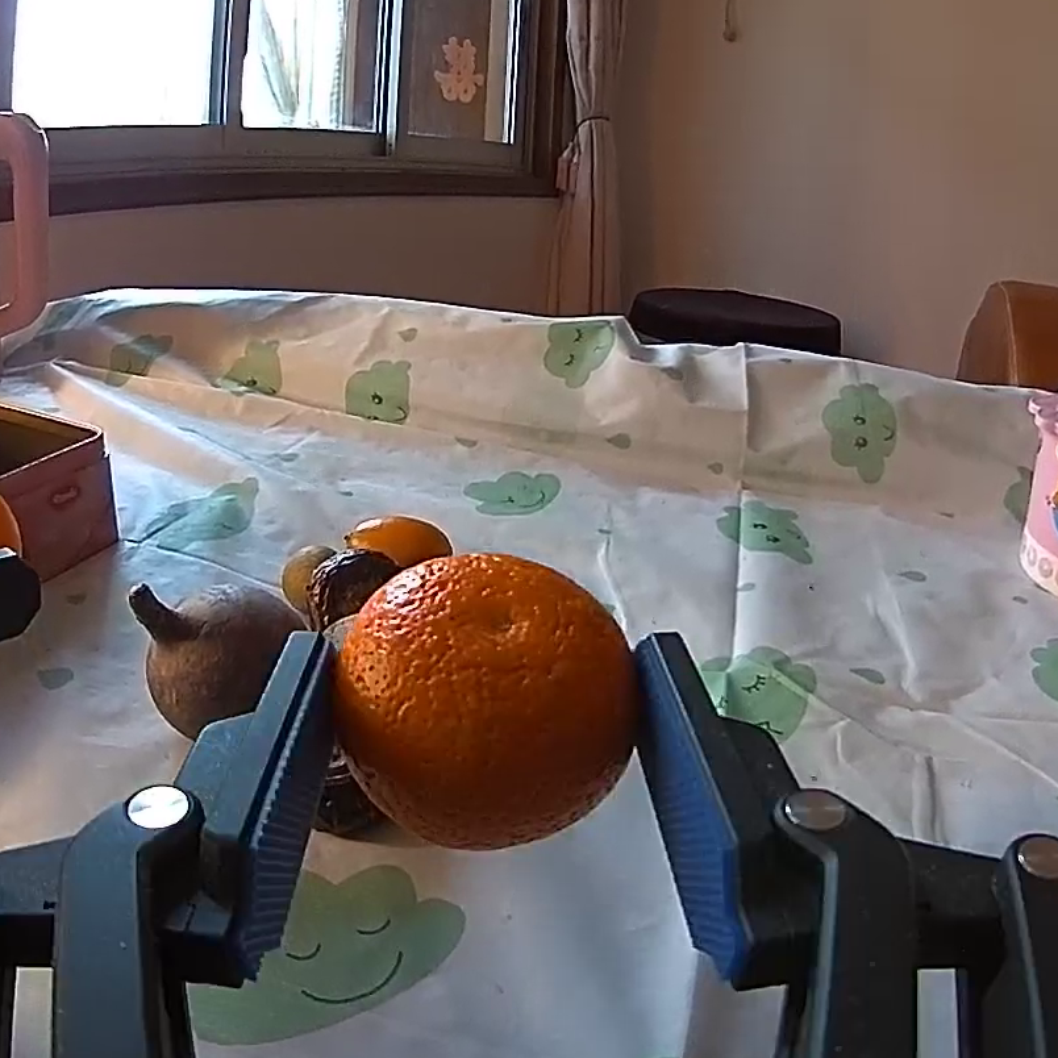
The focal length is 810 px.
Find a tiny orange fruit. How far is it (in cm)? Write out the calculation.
Location: (392, 542)
Edge pixels: (345, 542), (449, 542)
Size in the image = 449 - 345 = 104 px
Actual size: about 3.7 cm
Distance from the camera = focal length * actual size / size in the image = 810 * 3.7 / 104 = 28.8 cm
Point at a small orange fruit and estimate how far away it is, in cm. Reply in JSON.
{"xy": [487, 684], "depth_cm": 10.1}
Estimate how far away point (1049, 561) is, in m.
0.312
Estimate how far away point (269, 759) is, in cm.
8.6
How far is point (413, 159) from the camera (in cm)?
201.9
